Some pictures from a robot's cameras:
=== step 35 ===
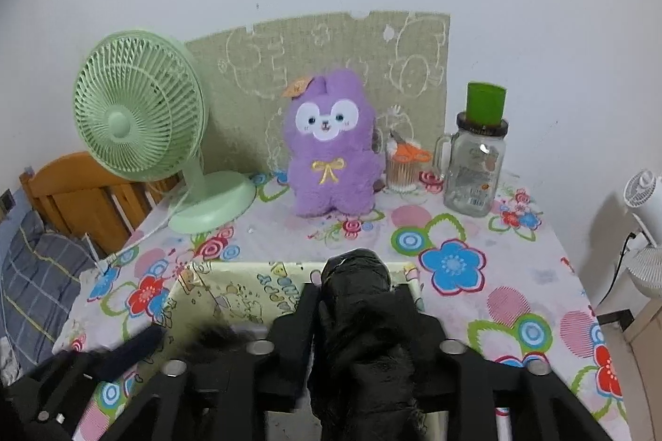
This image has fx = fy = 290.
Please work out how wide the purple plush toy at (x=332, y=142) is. ~5.0 inches
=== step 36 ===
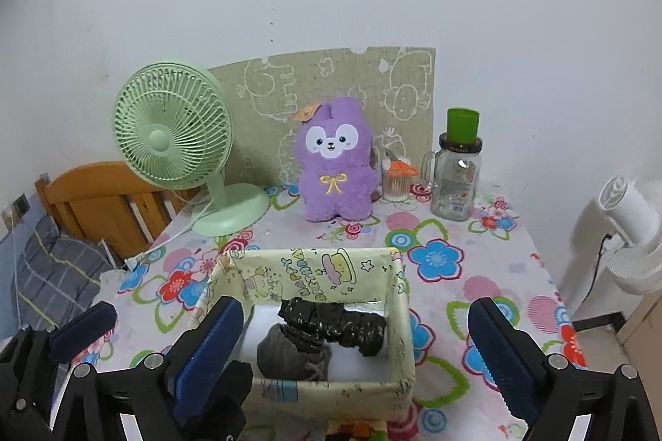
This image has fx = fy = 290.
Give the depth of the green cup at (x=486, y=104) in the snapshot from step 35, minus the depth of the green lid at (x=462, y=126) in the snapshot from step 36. -3.5 inches
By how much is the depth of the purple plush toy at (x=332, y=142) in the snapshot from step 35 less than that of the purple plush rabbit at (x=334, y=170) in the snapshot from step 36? 3.5 inches
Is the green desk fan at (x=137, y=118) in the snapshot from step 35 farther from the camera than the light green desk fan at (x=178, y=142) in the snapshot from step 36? no
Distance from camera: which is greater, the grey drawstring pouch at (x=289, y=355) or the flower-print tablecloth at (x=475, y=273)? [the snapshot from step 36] the flower-print tablecloth
